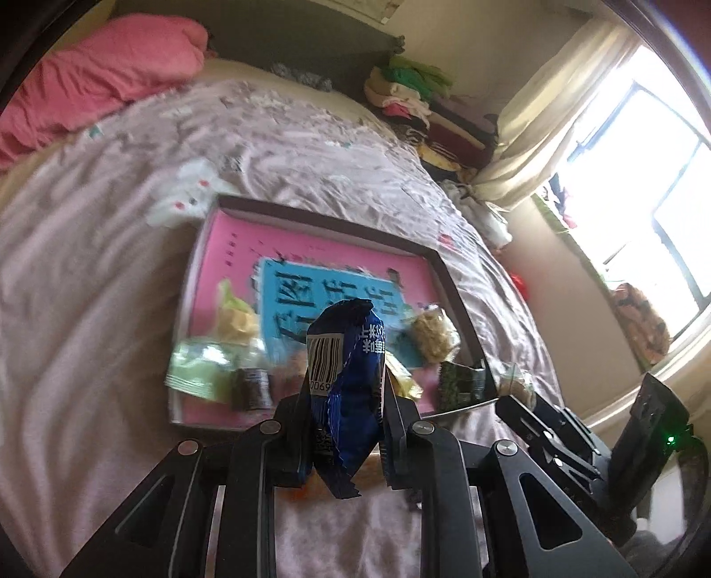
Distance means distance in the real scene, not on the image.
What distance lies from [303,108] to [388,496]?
90.3cm

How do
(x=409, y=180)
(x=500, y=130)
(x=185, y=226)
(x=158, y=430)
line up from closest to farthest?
(x=158, y=430) → (x=185, y=226) → (x=409, y=180) → (x=500, y=130)

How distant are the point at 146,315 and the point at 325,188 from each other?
34.3 centimetres

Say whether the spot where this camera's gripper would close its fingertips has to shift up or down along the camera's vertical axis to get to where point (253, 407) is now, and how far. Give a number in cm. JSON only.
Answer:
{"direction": "down", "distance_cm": 2.9}

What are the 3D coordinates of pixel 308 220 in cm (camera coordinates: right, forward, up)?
(-4.7, 30.2, 9.5)

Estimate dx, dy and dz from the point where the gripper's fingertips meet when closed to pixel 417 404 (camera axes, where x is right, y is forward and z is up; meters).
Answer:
(0.064, 0.111, -0.060)

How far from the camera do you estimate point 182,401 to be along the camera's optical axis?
0.455 ft

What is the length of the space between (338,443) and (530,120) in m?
2.10

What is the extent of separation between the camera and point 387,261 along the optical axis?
1.154 feet

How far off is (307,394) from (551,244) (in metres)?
1.88

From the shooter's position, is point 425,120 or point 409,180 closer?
point 409,180

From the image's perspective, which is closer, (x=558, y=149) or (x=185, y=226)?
(x=185, y=226)

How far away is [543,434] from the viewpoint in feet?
0.45

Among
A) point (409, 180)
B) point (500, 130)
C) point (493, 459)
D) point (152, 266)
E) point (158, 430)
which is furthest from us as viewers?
point (500, 130)

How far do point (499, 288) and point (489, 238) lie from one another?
102.0 centimetres

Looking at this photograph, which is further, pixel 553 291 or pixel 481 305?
pixel 553 291

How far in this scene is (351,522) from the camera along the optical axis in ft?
0.50

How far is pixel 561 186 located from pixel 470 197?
1.00m

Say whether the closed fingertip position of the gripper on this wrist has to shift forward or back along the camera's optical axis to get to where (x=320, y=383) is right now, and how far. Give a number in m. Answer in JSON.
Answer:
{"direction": "back", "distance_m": 0.044}

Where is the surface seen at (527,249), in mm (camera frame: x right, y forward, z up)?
(1186, 1524, 363)

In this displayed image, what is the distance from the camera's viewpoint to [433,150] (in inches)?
58.75

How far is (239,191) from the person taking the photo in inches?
12.29

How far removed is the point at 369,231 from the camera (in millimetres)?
334

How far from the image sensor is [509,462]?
0.188 feet

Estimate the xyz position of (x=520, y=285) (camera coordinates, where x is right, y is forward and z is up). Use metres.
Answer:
(1.023, 1.417, 0.111)

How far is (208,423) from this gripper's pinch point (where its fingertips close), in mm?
100

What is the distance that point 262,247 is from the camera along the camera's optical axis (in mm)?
267
